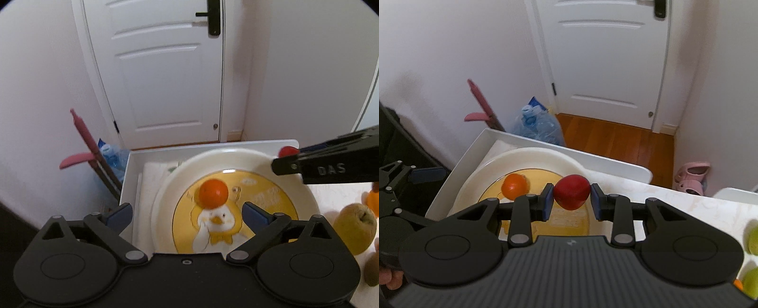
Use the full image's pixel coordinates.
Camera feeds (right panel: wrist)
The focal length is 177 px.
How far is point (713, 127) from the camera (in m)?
0.52
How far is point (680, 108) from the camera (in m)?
1.00
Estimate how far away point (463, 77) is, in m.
0.64
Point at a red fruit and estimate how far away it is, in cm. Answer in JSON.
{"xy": [571, 192], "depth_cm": 13.0}
